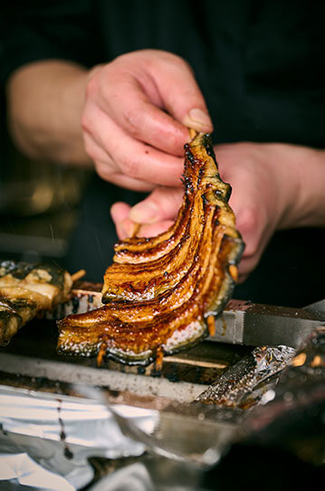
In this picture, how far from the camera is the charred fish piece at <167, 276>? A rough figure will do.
around 525 millimetres
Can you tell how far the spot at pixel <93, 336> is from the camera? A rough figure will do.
around 507 millimetres
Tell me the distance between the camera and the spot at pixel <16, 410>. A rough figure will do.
around 506 millimetres
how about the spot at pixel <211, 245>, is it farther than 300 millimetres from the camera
yes
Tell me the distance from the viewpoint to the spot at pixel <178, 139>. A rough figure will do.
around 623 millimetres
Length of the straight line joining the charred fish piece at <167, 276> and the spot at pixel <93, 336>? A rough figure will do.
around 70 millimetres
